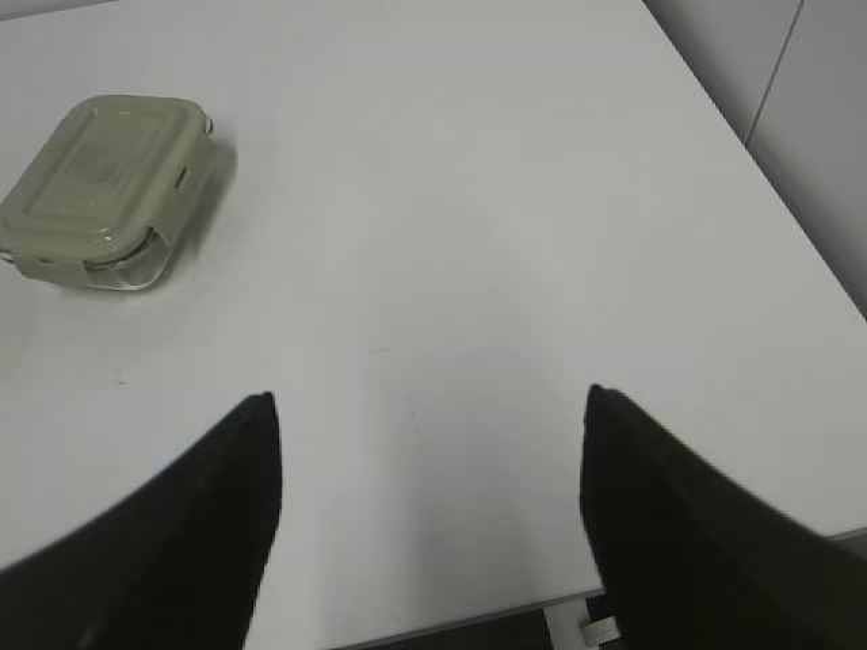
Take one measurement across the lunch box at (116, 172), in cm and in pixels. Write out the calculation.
True span ≈ 13.7 cm
Edges: (61, 285), (153, 98)
Span in pixels = √((153 − 61)² + (285 − 98)²) = 208 px
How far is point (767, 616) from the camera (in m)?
0.06
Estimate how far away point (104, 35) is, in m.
0.60
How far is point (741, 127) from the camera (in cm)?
51.3
